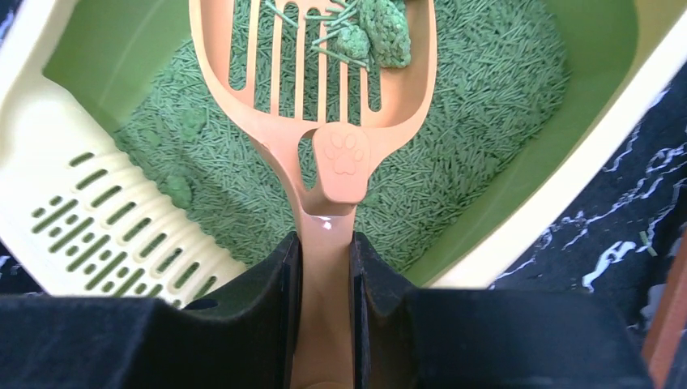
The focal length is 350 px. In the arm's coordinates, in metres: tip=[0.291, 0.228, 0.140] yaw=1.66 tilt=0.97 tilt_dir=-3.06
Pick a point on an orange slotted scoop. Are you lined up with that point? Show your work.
Orange slotted scoop: at (352, 147)
Spot straight below the gripper: (325, 239)
Offset right in the image ≈ 0.009 m
Offset up in the image ≈ 0.030 m
Image right, in the arm's axes = (cos(yaw), sin(yaw)) = (cos(1.66), sin(1.66)) = (-0.089, 0.996)
Image up, in the arm's axes = (-sin(yaw), cos(yaw)) = (-0.996, -0.089)
Move = offset right × image right + offset up × image up = 0.009 × (-0.089, 0.996) + 0.030 × (-0.996, -0.089) = (-0.031, 0.006) m
New position = tip + move = (0.291, 0.228) + (-0.031, 0.006) = (0.260, 0.234) m
Distance to move = √((-0.031)² + 0.006²) = 0.032 m
Lined up (within 0.02 m)? 0.032 ≥ 0.02, so no
